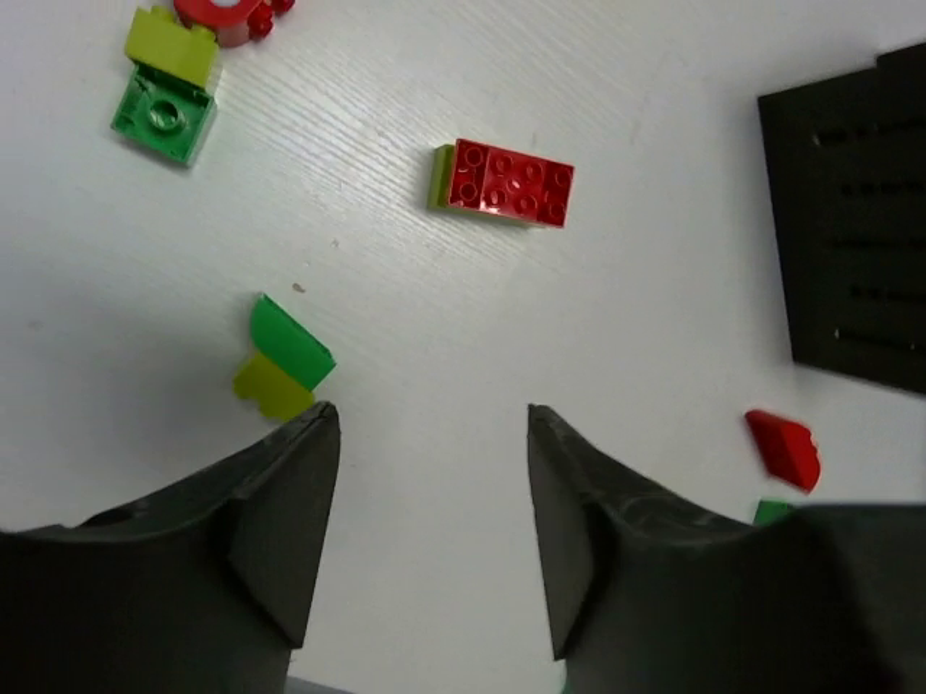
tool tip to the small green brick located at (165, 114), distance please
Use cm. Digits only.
20
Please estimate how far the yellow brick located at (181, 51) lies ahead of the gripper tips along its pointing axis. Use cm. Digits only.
16
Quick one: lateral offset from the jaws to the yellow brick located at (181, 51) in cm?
11 left
